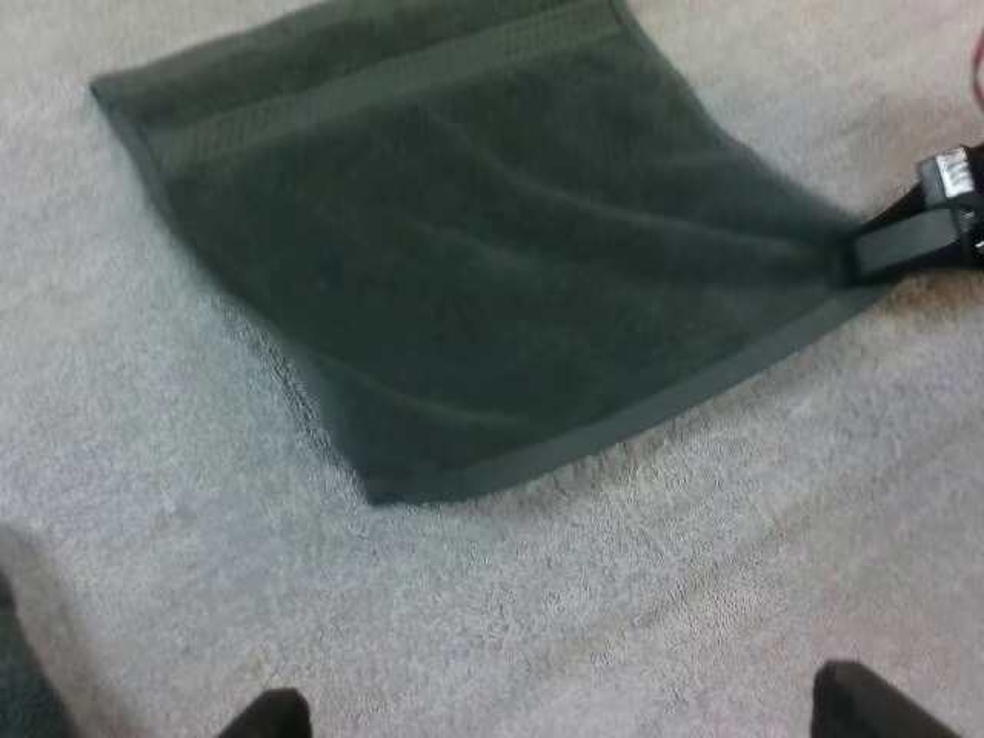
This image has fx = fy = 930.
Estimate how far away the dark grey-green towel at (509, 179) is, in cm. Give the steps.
Physical size ≈ 24.6 cm
Edge pixels: (261, 317), (685, 82)
Size in pixels = √((685 - 261)² + (317 - 82)²) = 485 px
Distance from the camera = focal length · physical size / size in pixels = 930 · 24.6 / 485 = 47.2 cm
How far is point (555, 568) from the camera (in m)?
0.396
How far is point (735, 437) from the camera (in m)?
0.428
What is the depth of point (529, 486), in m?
0.406
